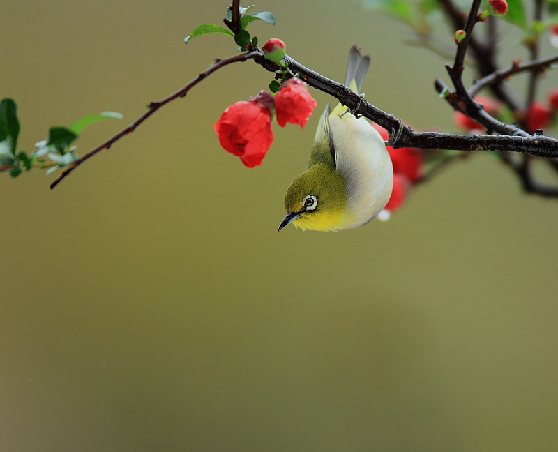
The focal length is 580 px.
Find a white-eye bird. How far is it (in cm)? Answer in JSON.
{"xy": [342, 169], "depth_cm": 30.0}
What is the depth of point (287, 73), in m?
0.26
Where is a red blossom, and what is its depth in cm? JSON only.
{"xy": [245, 131], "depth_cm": 25.2}
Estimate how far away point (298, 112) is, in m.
0.25
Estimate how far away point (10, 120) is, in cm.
28.6
